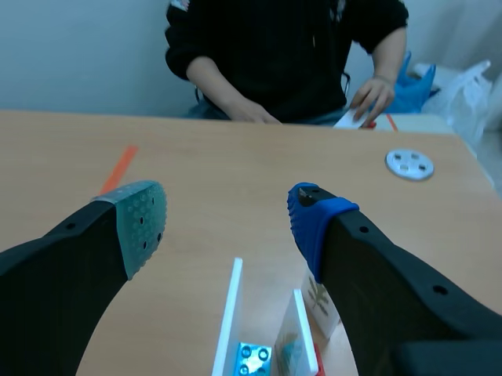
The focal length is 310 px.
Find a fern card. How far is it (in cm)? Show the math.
Position in the image: (319, 305)
Edge pixels: (304, 278), (334, 328)
Apparent span = sqrt((334 - 304)**2 + (328 - 278)**2) = 58 px
Actual span ~ 5.8 cm
Distance = focal length * actual span / apparent span = 310 * 5.8 / 58 = 31.0 cm
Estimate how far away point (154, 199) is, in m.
0.131
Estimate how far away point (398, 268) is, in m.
0.077
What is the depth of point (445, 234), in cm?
42.2
